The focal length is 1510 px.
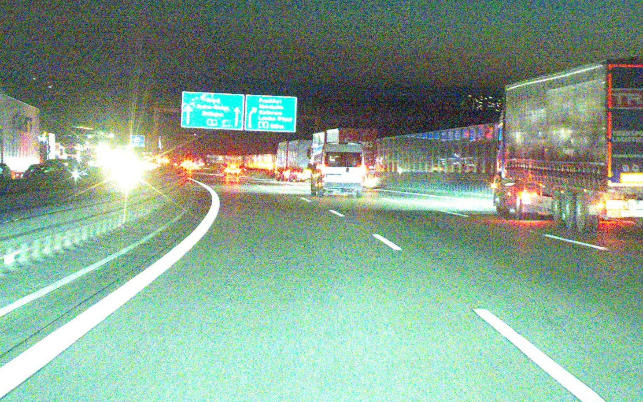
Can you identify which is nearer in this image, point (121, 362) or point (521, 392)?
point (521, 392)

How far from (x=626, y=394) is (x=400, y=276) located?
35.5ft

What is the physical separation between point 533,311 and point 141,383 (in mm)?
6246

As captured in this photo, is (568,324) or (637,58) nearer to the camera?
(568,324)

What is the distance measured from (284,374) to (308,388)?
730mm

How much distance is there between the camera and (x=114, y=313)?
1557cm

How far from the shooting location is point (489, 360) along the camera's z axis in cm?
1186

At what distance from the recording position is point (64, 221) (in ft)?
68.9

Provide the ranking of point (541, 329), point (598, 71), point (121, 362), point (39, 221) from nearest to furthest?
point (121, 362)
point (541, 329)
point (39, 221)
point (598, 71)

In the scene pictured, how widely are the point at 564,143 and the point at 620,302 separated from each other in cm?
2125

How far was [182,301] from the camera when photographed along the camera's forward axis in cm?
1683

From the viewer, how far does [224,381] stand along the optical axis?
1072 cm

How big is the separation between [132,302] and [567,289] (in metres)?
5.38

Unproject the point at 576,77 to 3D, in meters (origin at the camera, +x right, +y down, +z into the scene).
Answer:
(6.17, -2.96, 36.31)

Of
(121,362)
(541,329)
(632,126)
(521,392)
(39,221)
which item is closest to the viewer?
(521,392)

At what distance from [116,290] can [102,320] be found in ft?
11.4

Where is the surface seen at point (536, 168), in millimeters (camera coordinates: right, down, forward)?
(5970, -909, 41715)

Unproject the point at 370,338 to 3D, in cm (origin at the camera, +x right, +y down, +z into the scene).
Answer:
(43, 121, 1340)

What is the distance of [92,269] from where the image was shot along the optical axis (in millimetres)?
20654

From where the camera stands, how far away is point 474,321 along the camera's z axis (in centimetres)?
1483

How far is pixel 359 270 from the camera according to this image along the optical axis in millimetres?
21918

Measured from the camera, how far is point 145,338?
13370mm

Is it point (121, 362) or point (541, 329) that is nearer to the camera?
point (121, 362)
